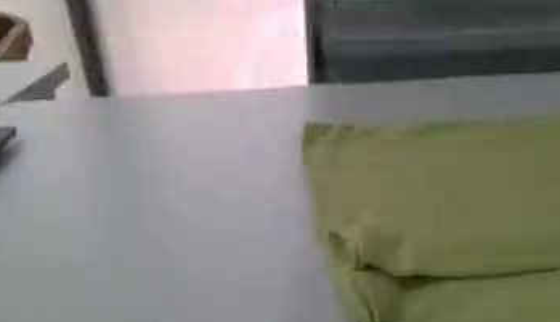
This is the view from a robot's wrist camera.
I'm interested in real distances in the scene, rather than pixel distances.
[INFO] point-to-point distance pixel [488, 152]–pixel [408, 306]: 192 mm
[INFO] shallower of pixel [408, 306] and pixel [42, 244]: pixel [408, 306]
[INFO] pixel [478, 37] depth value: 1094 mm
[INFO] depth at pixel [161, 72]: 1782 mm
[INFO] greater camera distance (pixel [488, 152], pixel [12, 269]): pixel [488, 152]
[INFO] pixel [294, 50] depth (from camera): 1695 mm
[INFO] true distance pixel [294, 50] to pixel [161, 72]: 436 mm
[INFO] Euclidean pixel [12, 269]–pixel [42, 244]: 27 mm
